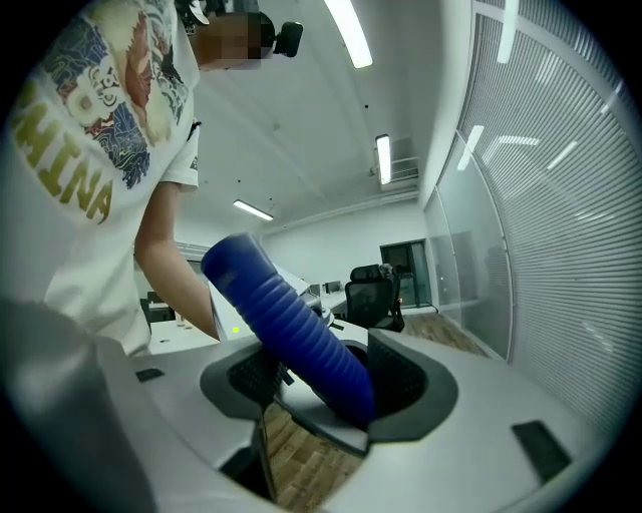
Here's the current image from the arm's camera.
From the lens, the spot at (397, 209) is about 12.8 ft away.
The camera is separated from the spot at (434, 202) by 8.2 ft.
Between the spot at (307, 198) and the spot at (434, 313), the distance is 15.8 ft.
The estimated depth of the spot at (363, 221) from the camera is 13.9 ft.
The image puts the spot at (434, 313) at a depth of 10.2 ft.
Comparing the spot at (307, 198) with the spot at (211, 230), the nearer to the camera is the spot at (211, 230).
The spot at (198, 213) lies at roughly 10.8 ft from the camera.
